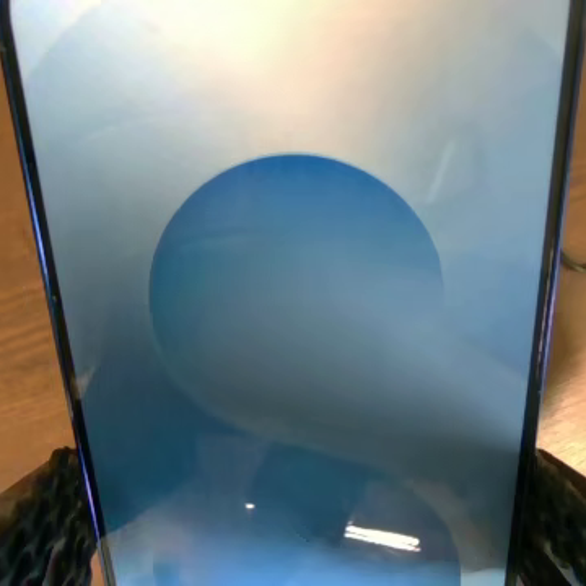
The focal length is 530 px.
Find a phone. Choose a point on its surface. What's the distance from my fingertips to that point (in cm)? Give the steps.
Where the fingertips would meet: pixel (304, 480), depth ~ 9.5 cm
Phone: pixel (297, 153), depth ~ 7.2 cm
Ahead = object depth - fingertip depth = 7.2 - 9.5 = -2.3 cm
Right of the fingertips ~ -0.1 cm
Down from the fingertips ~ -5.3 cm
Straight-line distance = sqrt(ahead**2 + right**2 + down**2) = sqrt((-2.3)**2 + (-0.1)**2 + (-5.3)**2) = 5.8 cm
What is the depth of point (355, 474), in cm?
8.6
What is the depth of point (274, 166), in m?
0.07
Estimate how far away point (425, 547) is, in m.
0.09
